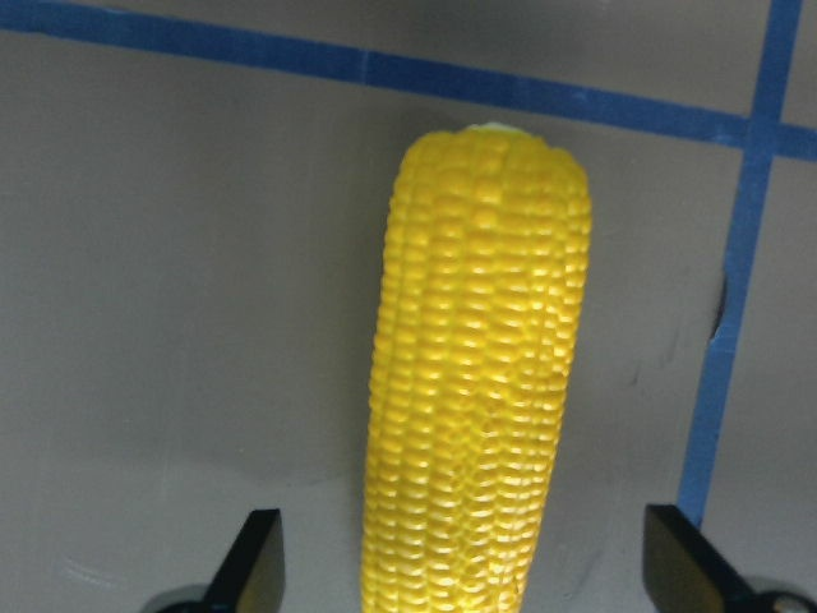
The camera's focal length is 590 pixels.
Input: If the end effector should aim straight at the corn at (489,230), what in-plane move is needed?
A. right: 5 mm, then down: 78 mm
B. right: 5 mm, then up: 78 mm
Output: B
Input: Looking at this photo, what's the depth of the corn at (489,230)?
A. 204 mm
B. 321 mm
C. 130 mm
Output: C
